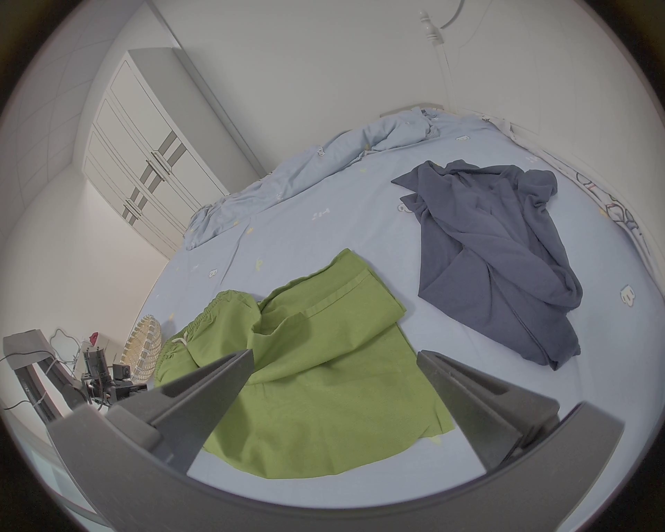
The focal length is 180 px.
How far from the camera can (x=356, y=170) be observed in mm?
555

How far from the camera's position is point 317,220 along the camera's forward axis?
1.457 ft

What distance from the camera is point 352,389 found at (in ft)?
0.573

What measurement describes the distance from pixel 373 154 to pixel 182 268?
3.337 feet

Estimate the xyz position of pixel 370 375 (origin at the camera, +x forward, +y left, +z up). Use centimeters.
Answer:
(17.7, -4.3, -12.1)

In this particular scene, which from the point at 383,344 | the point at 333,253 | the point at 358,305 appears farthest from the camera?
the point at 333,253

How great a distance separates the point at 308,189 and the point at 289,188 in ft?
0.242

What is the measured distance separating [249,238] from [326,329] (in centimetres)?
45.2

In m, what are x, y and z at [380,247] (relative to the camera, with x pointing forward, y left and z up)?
(0.304, -0.083, 0.032)

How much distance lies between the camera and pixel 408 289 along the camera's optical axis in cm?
23.5

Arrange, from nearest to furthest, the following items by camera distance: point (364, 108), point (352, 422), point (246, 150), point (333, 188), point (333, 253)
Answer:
point (352, 422) < point (333, 253) < point (333, 188) < point (364, 108) < point (246, 150)

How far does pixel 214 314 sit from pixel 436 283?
44.0 cm

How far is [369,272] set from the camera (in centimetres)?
25.4

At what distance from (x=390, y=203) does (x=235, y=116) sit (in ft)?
5.380

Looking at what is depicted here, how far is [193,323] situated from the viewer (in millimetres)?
352

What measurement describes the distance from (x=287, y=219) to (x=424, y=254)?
39.7cm

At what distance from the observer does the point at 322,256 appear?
13.83 inches

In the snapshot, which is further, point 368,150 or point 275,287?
point 368,150

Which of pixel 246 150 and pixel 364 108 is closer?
pixel 364 108

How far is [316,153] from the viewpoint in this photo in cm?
63.1

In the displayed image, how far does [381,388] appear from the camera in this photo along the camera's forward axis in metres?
0.164

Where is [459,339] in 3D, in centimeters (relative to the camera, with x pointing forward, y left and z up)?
(16.9, -14.4, -8.3)

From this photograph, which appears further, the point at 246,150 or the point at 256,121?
the point at 246,150
